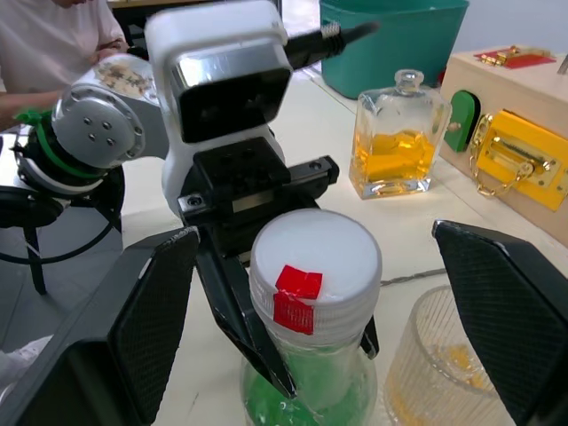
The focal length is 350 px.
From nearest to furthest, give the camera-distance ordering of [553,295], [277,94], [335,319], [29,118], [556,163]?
[553,295]
[335,319]
[277,94]
[29,118]
[556,163]

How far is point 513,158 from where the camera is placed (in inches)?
15.19

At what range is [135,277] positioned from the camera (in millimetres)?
66

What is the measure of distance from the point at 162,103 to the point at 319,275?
8.5 centimetres

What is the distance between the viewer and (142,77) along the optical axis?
0.711ft

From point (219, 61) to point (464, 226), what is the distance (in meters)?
0.09

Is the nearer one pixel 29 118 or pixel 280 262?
pixel 280 262

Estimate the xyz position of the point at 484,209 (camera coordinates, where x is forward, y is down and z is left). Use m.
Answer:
(0.414, -0.001, -0.241)

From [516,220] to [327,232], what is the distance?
385 millimetres

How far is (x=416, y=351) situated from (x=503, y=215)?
296 millimetres

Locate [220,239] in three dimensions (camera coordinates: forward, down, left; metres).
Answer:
(0.148, 0.012, 0.027)

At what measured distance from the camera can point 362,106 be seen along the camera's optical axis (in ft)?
1.30

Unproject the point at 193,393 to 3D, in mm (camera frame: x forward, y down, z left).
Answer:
(252, 133, 66)

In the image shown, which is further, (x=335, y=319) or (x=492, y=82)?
(x=492, y=82)

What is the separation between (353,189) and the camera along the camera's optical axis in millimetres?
452

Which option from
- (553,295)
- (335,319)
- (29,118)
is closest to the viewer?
(553,295)

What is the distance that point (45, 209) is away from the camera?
10.76 inches

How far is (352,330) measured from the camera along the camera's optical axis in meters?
0.10

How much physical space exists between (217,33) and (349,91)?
1.862 ft

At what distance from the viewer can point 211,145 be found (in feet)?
0.49

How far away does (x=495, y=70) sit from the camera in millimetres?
401

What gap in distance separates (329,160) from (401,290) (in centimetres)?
20.1

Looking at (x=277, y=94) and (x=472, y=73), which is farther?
(x=472, y=73)
